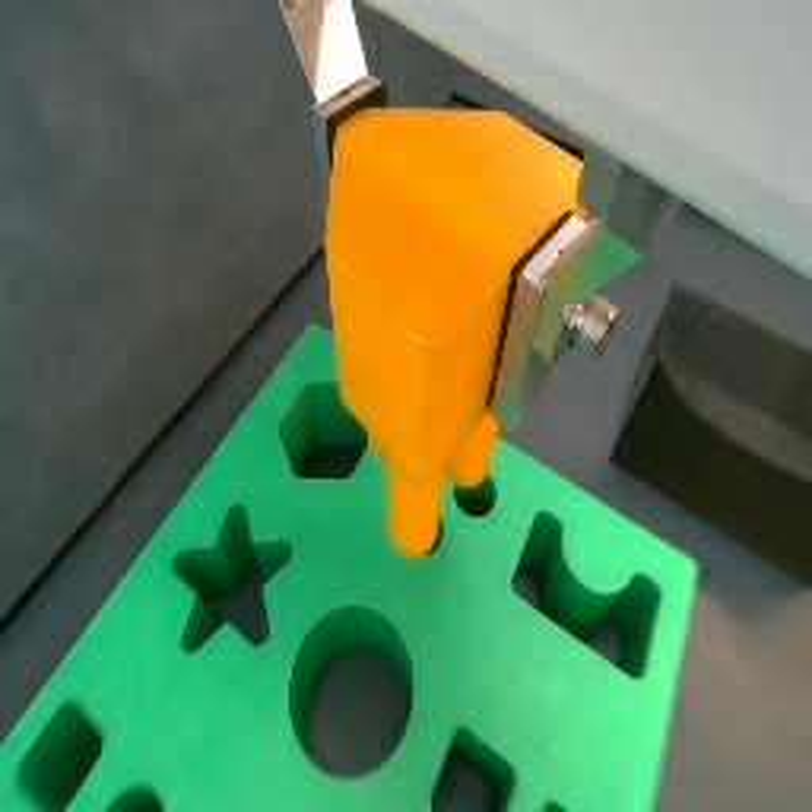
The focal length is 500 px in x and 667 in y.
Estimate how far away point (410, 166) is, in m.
0.12
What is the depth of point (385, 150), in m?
0.12
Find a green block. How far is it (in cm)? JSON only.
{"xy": [163, 702], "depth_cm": 20.6}
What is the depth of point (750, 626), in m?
0.27
